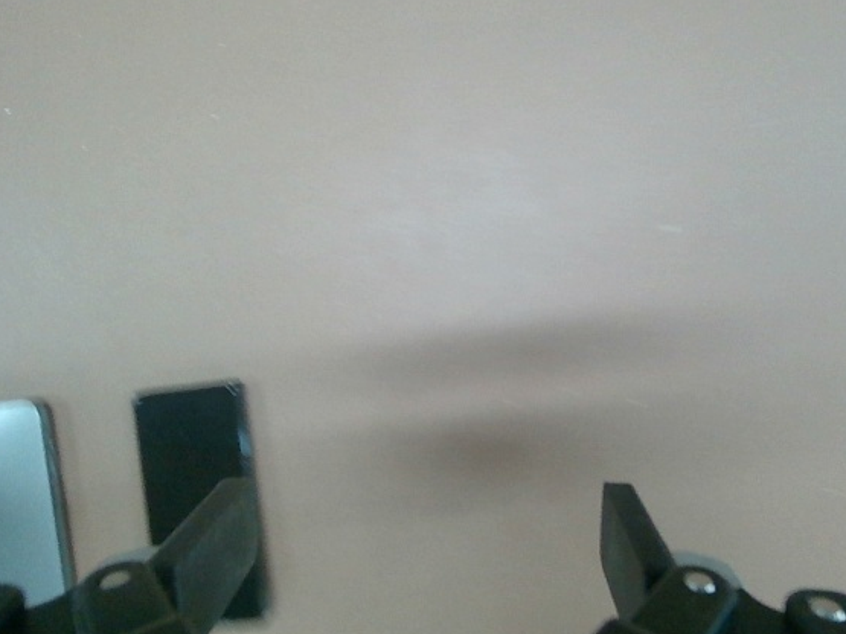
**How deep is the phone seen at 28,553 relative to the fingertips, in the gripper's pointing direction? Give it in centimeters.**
21.2 centimeters.

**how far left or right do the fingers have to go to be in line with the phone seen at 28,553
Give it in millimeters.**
Left: 283 millimeters.

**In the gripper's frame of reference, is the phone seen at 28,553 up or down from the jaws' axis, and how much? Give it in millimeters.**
Down: 147 millimeters.

